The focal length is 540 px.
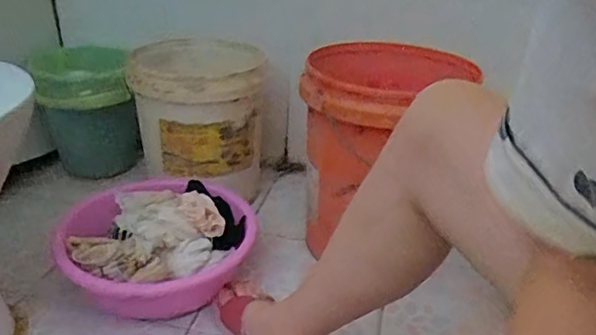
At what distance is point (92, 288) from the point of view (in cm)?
79.8

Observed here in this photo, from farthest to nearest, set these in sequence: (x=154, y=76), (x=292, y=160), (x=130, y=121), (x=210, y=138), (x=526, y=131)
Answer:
1. (x=292, y=160)
2. (x=130, y=121)
3. (x=210, y=138)
4. (x=154, y=76)
5. (x=526, y=131)

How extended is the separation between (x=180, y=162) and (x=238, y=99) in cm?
16.9

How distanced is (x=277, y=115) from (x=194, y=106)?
0.26 meters

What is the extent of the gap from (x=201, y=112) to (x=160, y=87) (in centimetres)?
9.2

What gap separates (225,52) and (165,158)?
240 mm

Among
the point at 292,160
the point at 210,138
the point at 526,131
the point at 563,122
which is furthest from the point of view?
the point at 292,160

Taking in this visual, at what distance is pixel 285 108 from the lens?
49.19 inches

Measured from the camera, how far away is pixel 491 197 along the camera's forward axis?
19.63 inches

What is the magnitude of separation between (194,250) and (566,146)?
0.70 m

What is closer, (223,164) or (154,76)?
(154,76)

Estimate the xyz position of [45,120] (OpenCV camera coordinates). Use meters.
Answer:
(-0.506, -0.095, 1.081)

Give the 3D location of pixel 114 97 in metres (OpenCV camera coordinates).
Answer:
(-0.385, -0.147, 1.129)

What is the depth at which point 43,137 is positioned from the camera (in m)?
1.13

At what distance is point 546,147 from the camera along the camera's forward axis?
0.980 ft

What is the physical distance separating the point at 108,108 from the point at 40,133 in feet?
0.47

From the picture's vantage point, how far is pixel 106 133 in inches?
48.06

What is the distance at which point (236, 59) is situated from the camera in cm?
107.2

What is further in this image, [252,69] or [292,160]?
[292,160]

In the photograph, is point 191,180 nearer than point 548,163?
No

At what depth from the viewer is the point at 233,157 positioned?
110.0 cm

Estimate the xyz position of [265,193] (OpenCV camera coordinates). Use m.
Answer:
(-0.074, 0.060, 1.243)

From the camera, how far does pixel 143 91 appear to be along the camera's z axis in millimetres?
992
